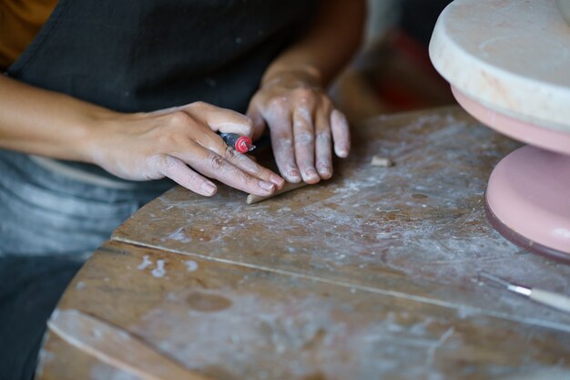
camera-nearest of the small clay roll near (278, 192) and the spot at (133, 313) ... The spot at (133, 313)
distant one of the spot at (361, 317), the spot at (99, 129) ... The spot at (99, 129)
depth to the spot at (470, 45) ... 0.819 m
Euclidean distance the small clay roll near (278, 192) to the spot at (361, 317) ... 0.176 m
